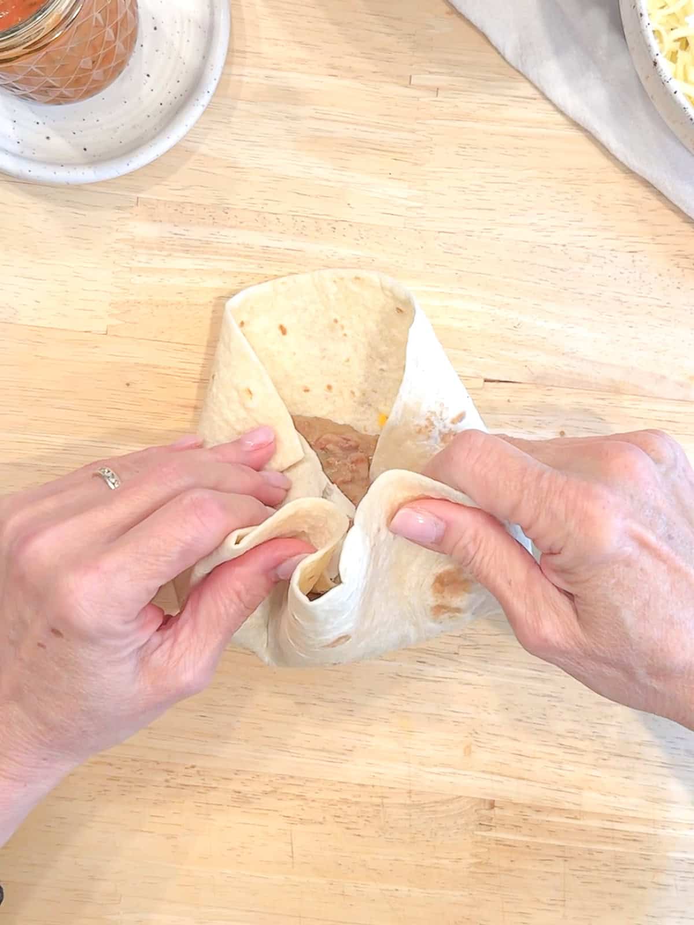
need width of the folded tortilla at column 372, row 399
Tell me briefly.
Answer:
The true width of the folded tortilla at column 372, row 399 is 9.9cm.
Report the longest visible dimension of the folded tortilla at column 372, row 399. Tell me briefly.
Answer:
Lengthwise, the folded tortilla at column 372, row 399 comes in at around 14.0cm.
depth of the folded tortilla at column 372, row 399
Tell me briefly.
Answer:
The folded tortilla at column 372, row 399 appears at a camera distance of 45.8cm.
